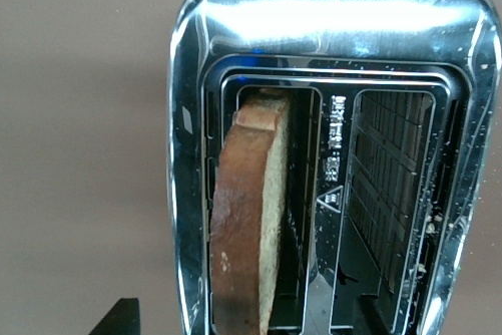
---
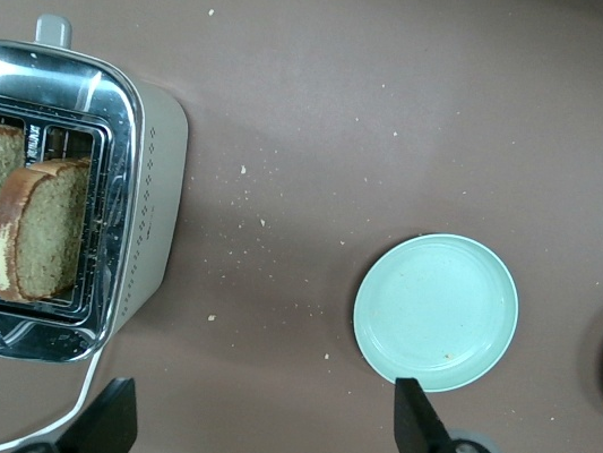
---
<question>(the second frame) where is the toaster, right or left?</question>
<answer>left</answer>
